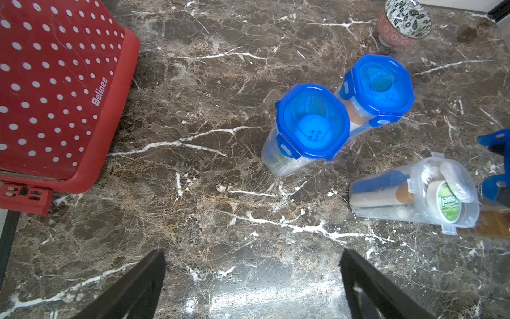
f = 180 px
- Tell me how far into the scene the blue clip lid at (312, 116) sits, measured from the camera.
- 198 mm or so.
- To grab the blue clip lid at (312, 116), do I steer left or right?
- Should be right.
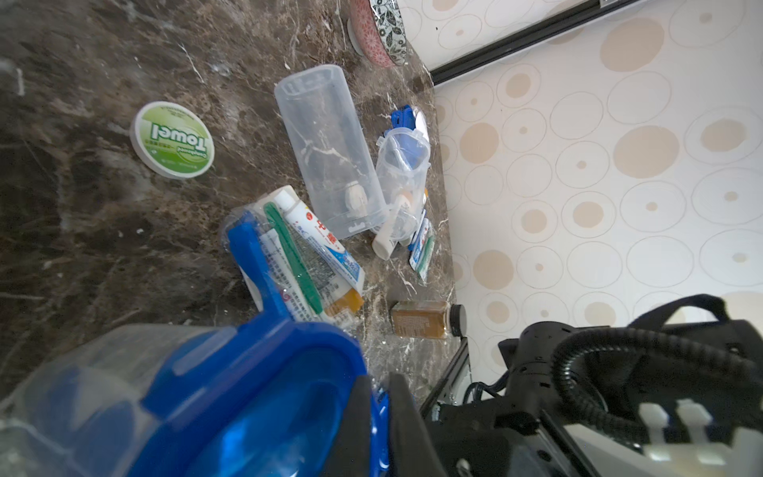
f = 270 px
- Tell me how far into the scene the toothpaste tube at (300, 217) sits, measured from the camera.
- 206 mm or so.
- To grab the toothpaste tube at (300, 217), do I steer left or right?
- Should be left.
